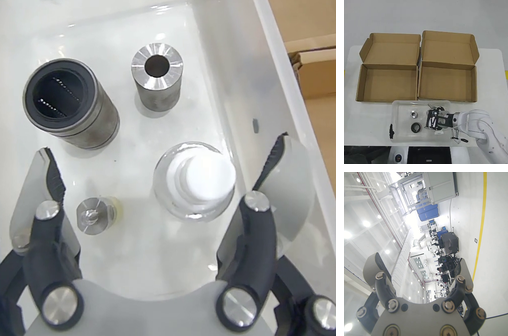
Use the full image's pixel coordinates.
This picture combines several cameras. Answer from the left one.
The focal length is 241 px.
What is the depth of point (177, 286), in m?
0.196
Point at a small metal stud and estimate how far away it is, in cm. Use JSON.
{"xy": [94, 214], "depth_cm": 16.3}
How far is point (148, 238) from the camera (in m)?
0.204
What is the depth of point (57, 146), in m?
0.221
